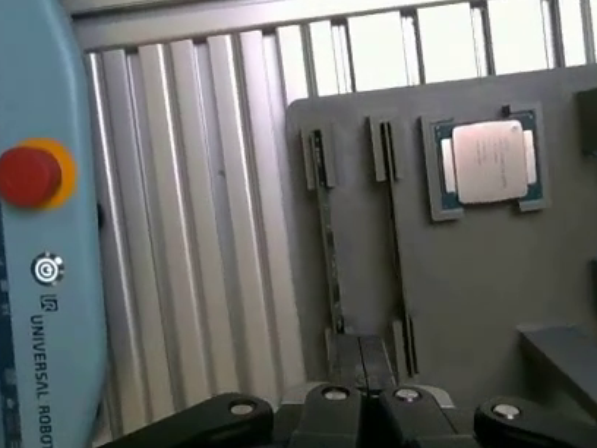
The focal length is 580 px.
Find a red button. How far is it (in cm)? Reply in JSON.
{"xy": [27, 173], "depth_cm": 27.8}
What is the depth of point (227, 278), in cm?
34.1
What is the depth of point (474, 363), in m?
0.326
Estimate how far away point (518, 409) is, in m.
0.104
